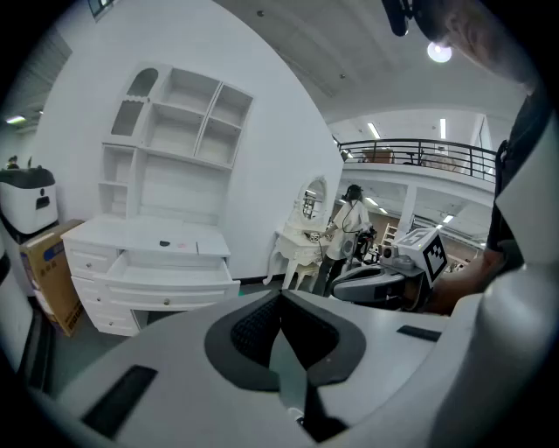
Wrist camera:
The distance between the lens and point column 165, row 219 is 0.899 meters.
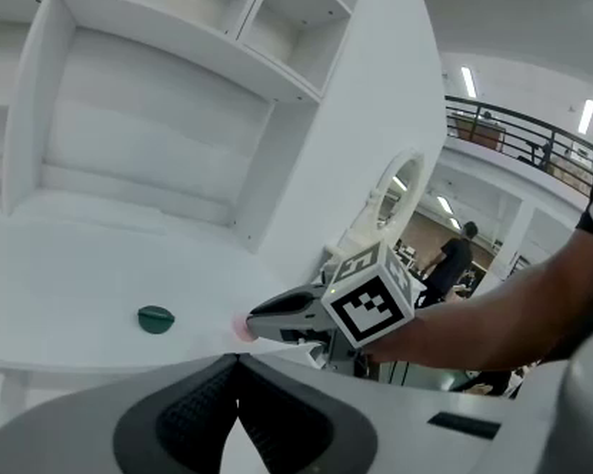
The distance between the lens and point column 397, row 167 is 1.421 meters.
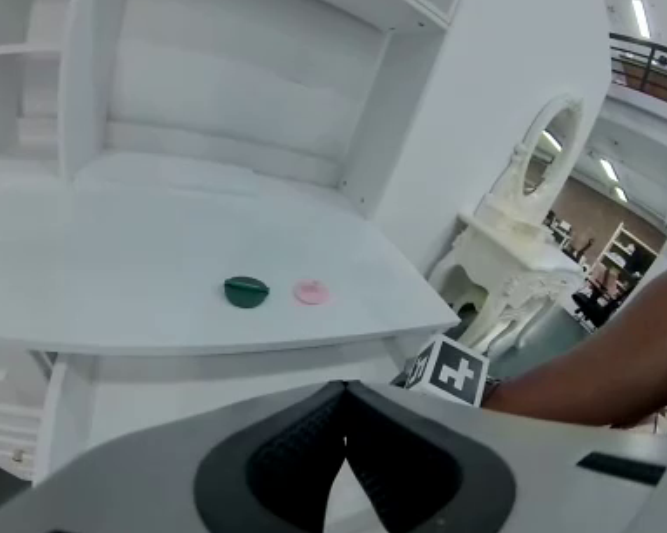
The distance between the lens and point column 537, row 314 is 1.650 meters.
